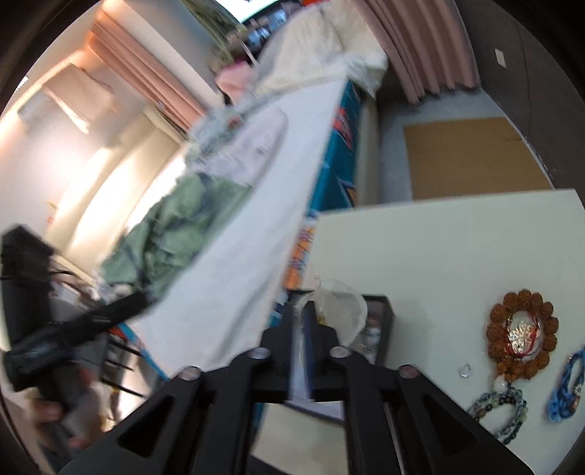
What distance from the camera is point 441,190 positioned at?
0.74 m

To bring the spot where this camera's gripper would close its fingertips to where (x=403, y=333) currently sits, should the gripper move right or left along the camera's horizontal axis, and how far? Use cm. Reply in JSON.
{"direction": "right", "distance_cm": 11.1}

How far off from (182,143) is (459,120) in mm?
2509

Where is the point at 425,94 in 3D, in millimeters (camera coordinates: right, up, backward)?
(926, 1114, -1108)

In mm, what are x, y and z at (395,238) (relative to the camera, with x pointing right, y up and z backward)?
(126, 16, -267)

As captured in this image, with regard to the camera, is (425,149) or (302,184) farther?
(425,149)

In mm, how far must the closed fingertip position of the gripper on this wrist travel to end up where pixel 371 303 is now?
89

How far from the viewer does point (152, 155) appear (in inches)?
71.10

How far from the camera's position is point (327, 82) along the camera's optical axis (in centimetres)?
79.5

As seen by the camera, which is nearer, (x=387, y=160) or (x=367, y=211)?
(x=367, y=211)

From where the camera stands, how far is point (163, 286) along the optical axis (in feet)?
1.66

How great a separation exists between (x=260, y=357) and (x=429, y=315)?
197 millimetres

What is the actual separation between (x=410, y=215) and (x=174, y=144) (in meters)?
2.52

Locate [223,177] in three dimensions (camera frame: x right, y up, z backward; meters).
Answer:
(-0.201, 0.207, -0.583)

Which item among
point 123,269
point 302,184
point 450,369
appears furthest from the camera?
point 123,269

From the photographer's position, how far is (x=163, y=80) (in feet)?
4.47

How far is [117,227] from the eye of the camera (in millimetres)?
1560

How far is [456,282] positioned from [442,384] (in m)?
0.11

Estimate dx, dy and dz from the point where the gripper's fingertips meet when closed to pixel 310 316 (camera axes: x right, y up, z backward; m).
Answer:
(0.006, 0.006, 0.029)

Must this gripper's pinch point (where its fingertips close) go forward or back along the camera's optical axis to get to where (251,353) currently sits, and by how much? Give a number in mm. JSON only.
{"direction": "back", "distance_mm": 52}

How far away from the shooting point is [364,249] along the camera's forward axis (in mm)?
284

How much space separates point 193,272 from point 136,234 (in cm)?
25.9

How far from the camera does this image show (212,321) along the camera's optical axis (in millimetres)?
357

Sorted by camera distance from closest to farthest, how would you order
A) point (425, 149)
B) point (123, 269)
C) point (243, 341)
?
point (243, 341) < point (123, 269) < point (425, 149)

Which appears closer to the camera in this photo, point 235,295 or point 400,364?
point 400,364

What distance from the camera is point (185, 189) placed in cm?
59.7

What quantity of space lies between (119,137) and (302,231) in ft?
7.60
